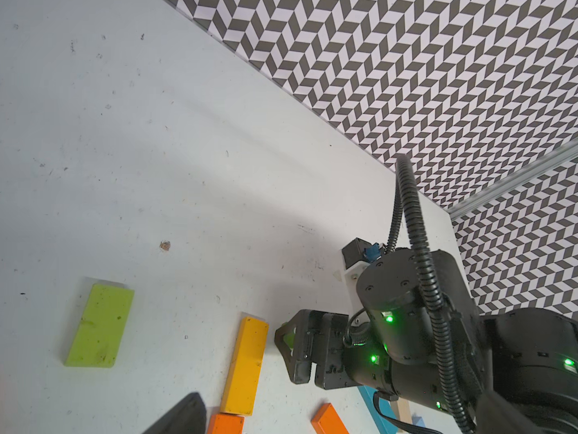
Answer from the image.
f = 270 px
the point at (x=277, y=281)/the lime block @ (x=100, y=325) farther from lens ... The point at (x=277, y=281)
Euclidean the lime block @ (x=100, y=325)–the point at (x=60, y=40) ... 298mm
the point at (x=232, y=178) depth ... 408mm
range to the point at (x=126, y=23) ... 425mm
